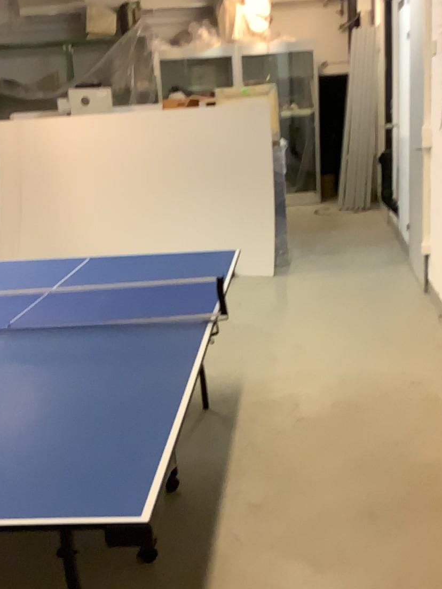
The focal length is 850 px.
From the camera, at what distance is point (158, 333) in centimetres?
274

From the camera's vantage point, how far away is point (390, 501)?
3103mm

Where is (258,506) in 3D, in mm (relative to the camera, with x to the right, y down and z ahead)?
(140, 792, 3137)

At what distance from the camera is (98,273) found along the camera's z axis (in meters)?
3.18

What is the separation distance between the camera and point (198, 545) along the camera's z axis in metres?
2.89

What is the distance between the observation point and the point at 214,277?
309 centimetres

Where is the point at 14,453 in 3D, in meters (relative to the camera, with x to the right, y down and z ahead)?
(-0.47, 0.36, 1.90)

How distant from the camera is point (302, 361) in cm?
467

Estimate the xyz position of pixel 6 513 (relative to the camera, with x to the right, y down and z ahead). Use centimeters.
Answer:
(-43, 44, 167)

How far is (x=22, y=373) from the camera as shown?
2.46 metres

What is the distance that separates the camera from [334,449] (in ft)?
11.7

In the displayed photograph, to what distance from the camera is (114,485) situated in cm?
170
